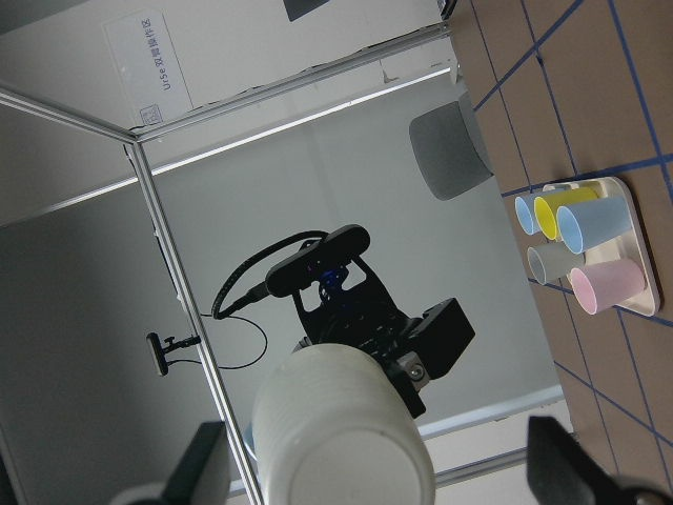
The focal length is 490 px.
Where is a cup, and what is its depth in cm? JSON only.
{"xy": [602, 284], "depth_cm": 72.6}
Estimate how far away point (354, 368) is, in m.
0.199
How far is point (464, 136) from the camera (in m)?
2.060
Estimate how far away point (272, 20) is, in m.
2.383
